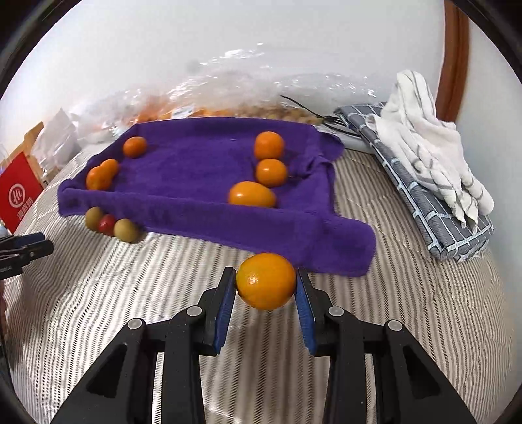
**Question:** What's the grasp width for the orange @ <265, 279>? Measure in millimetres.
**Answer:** ~32 mm

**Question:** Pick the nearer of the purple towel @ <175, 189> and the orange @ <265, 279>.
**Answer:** the orange

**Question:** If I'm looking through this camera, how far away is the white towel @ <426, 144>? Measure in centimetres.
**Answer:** ~18.5 cm

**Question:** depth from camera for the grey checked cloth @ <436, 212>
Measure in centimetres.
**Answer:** ~16.7 cm

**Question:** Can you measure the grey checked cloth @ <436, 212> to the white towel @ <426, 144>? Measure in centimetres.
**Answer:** ~9.3 cm

